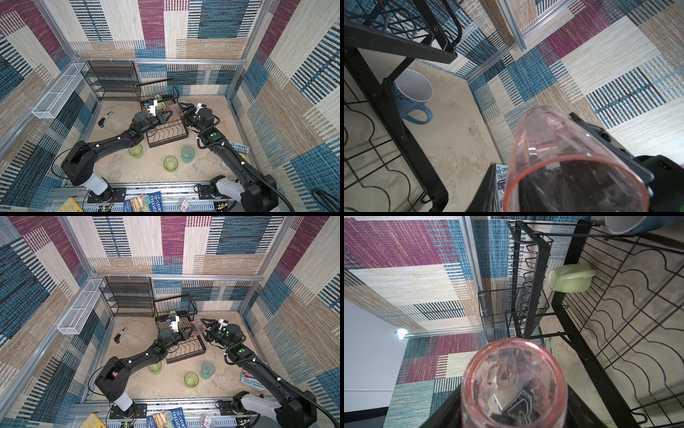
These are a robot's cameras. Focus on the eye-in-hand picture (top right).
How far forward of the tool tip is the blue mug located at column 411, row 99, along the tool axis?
15.6 cm.
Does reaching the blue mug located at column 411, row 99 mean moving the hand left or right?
Left.
